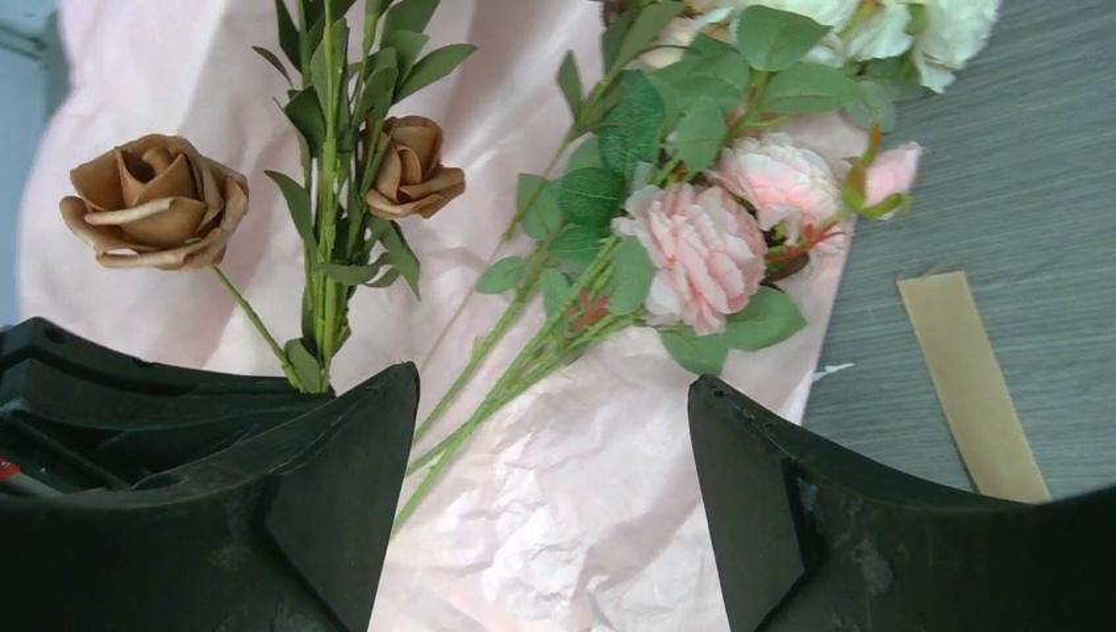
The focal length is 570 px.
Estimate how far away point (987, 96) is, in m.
0.26
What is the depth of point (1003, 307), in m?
0.25
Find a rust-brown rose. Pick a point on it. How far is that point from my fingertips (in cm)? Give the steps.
Where the fingertips would meet: pixel (549, 382), depth ≈ 14.9 cm
Rust-brown rose: pixel (157, 210), depth ≈ 16.4 cm
Forward = object depth − fingertip depth = 16.4 − 14.9 = 1.5 cm
Right of the fingertips ≈ -11.5 cm
Down from the fingertips ≈ -4.8 cm
Total distance = √(forward² + right² + down²) = √(1.5² + (-11.5)² + (-4.8)²) = 12.6 cm
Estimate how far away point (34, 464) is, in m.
0.19
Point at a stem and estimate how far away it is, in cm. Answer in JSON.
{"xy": [242, 302], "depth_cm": 39.8}
